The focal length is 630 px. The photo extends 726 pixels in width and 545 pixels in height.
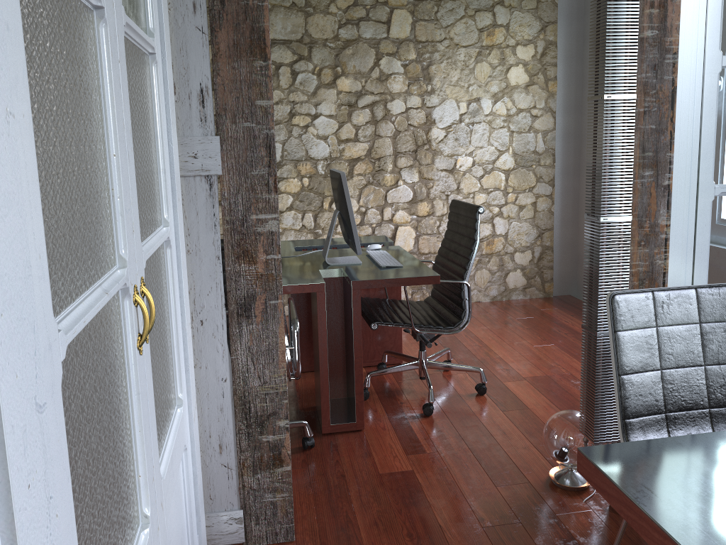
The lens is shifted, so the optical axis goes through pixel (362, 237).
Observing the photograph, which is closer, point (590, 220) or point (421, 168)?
point (590, 220)

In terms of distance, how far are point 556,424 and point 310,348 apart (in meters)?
1.70

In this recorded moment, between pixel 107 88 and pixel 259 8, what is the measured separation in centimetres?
104

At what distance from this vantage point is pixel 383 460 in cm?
272

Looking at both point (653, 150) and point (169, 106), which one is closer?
point (169, 106)

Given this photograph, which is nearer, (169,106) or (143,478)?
(143,478)

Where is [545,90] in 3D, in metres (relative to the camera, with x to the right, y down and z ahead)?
(1.48, -1.19, 5.08)

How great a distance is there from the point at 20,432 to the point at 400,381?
319 centimetres

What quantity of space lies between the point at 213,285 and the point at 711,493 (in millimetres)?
1443

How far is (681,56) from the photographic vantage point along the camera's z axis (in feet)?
6.77

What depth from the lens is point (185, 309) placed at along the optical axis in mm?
1628

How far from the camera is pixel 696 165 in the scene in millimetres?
2132

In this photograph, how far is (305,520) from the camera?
7.55 ft

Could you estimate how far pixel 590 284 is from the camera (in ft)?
7.10

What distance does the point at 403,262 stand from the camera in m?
3.28

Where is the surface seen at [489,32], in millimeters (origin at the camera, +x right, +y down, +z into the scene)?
(996, -1607, 4940)

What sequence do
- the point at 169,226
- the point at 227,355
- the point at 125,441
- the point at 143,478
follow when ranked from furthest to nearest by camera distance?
the point at 227,355
the point at 169,226
the point at 143,478
the point at 125,441

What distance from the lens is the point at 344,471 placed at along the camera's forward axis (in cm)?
263

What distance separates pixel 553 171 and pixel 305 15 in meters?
2.35

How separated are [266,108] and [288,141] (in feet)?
9.47

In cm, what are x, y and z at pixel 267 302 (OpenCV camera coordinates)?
(-31, 21, 204)

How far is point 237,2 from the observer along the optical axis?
1890mm

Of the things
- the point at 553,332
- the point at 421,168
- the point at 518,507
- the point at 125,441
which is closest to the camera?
the point at 125,441
